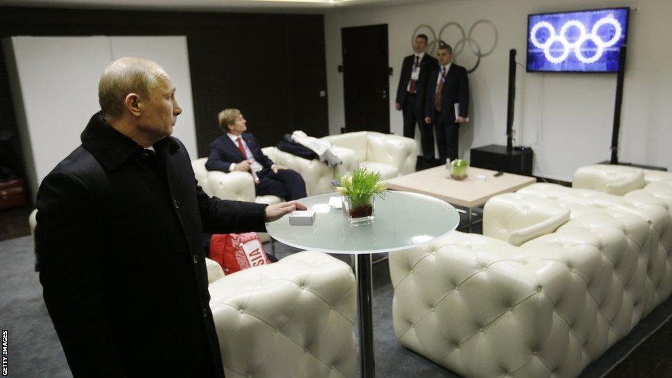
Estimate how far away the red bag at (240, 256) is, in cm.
255.9
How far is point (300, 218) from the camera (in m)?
1.90
